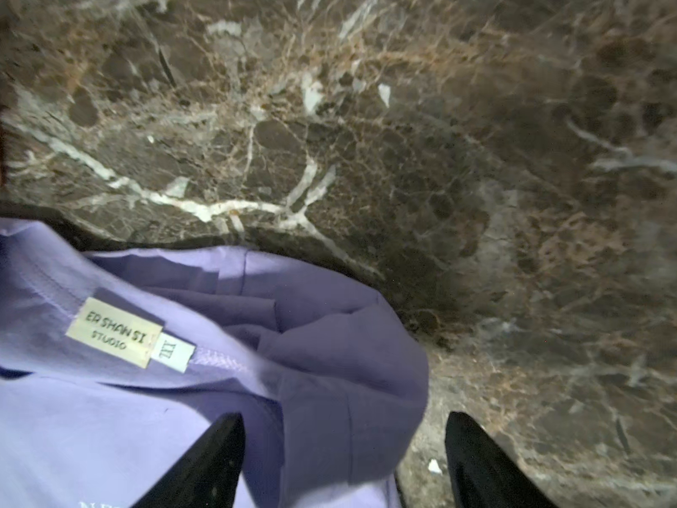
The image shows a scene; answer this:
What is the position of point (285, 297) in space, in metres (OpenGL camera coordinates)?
(-0.024, -0.018, -0.127)

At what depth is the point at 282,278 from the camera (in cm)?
12.8

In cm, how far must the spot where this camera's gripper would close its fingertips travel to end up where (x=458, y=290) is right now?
6.9

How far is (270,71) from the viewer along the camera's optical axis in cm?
12.5

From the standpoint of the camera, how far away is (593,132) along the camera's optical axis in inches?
4.21

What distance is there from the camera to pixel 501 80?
110 mm

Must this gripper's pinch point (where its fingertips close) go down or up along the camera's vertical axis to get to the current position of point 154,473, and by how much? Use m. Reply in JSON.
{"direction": "down", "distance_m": 0.047}

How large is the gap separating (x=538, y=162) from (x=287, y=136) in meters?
0.103

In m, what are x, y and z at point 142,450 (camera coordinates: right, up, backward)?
(-0.095, -0.088, -0.136)

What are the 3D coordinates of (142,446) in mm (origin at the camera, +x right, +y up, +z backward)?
(-94, -87, -136)

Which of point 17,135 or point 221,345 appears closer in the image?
point 221,345

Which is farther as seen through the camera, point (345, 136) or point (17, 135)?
point (17, 135)

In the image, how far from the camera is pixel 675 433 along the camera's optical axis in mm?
113

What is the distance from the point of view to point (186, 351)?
12.1 centimetres

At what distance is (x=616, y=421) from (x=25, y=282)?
0.272m

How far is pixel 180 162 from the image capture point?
0.454ft

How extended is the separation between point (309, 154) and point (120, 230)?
0.107m

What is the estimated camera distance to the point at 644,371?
113 mm

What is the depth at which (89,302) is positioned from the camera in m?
0.130

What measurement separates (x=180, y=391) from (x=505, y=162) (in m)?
0.163

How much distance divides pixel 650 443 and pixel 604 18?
156mm

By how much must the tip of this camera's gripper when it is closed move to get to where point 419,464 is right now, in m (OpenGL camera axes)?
(0.038, -0.041, -0.040)

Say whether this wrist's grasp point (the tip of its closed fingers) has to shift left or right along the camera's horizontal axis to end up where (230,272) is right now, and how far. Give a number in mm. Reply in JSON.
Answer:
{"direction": "left", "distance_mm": 51}

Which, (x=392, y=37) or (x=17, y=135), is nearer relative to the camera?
(x=392, y=37)

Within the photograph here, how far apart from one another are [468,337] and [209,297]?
0.381ft
